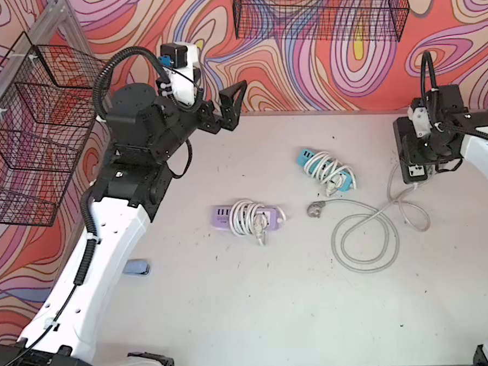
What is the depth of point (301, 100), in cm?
123.4
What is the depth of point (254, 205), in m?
0.940
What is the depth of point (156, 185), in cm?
52.4
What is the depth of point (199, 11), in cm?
100.8
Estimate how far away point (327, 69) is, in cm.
115.3
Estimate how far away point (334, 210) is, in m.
1.007
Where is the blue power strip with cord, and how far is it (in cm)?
(336, 178), 99.7 cm
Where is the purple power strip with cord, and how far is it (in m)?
(247, 218), 0.920 m
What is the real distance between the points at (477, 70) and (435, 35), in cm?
19.0
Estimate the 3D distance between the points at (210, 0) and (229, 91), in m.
0.476
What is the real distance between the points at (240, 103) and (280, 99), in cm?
57.8
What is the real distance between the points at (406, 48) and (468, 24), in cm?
16.4
